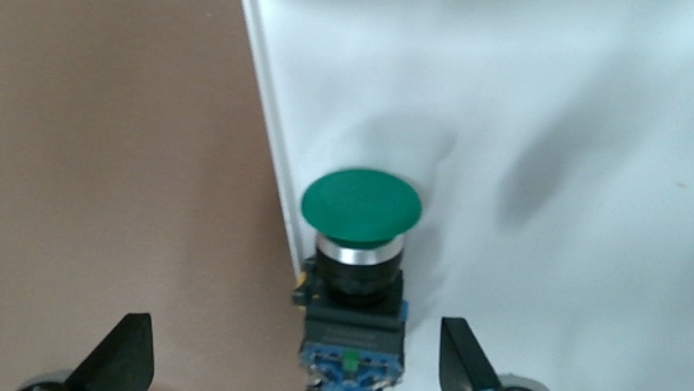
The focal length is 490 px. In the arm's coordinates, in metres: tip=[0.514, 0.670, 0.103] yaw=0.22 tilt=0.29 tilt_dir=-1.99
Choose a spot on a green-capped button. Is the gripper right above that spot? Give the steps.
Green-capped button: pixel (362, 208)
Where the gripper would land: (327, 248)
Error right in the picture ≈ 0.014 m
Error up in the picture ≈ 0.015 m
Picture right, in the arm's axes = (cos(yaw), sin(yaw)) = (cos(0.22), sin(0.22)) = (0.976, 0.218)
Picture up, in the arm's axes = (-sin(yaw), cos(yaw)) = (-0.218, 0.976)
Move = error right × picture right + error up × picture up = 0.014 × (0.976, 0.218) + 0.015 × (-0.218, 0.976) = (0.010, 0.018) m
New position = tip + move = (0.514, 0.670) + (0.010, 0.018) = (0.524, 0.688) m
Distance to move = √(0.010² + 0.018²) = 0.021 m
Lined up (within 0.02 m)? 0.021 ≥ 0.02, so no
